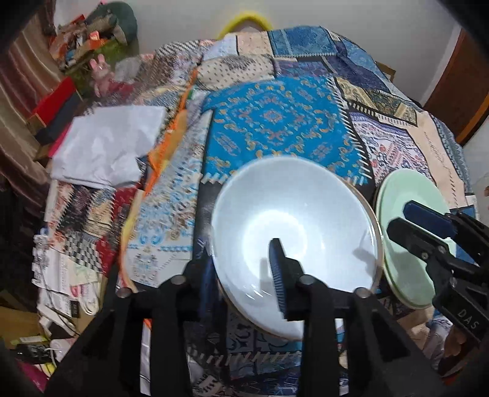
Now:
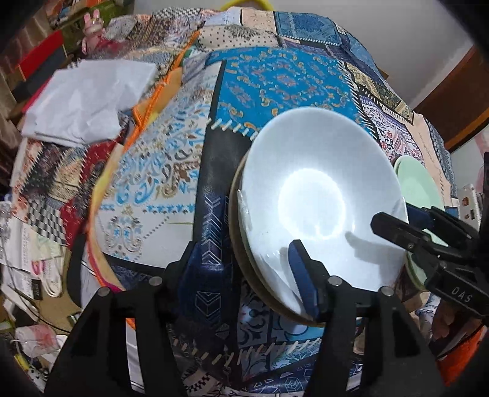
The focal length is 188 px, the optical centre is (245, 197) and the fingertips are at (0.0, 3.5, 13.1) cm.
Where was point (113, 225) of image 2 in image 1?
[137, 260]
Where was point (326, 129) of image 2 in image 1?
[287, 177]
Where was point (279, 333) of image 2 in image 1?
[263, 344]
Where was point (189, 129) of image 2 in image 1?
[186, 184]
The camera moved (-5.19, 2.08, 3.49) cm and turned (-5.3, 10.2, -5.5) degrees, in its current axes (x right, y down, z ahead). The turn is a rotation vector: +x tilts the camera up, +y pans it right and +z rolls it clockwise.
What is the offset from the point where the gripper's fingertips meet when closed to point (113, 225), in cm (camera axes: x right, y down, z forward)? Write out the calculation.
Match in image 1: (137, 260)
Lens distortion: noticeable, but triangulation still works here
Without the rotation = (137, 260) rotated by (5.3, -10.2, 5.5) degrees = (85, 235)
Parallax in x = 85 - 113 = -28 px
Pixels from centre = 85 - 245 = -160 px
Depth = (focal length * move right - pixels from centre * move ahead) / parallax = (188 * (-5.19) - (-160) * 3.49) / (-28) = (-975.72 - (-558.4)) / (-28) = -417.32 / (-28) = 14.9 cm
Right of the camera ≈ -12.9 cm
Down from the camera ≈ 2.7 cm
From the fingertips = (right, down, depth) - fingertips = (-12.9, 2.7, 14.9) - (0.0, 3.5, 13.1) = (-12.9, -0.8, 1.8) cm
Would the fingertips close on that exact spot? no
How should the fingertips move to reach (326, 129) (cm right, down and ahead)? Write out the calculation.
Match in image 1: (287, 177)
Lens distortion: too large to triangulate
Depth by eye ≈ 13.0 cm
Right of the camera ≈ 6.3 cm
Down from the camera ≈ -5.3 cm
From the fingertips = (right, down, depth) - fingertips = (6.3, -5.3, 13.0) - (0.0, 3.5, 13.1) = (6.3, -8.8, -0.1) cm
Would the fingertips close on that exact spot? no
